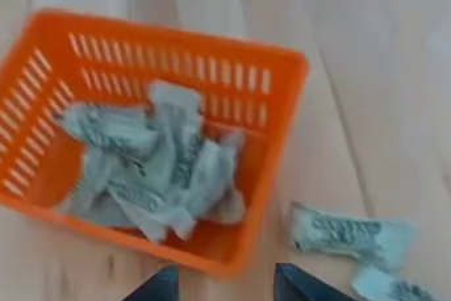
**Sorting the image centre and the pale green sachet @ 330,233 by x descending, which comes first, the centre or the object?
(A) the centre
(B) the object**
(B)

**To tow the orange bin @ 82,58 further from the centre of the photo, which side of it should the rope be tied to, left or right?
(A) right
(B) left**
(B)

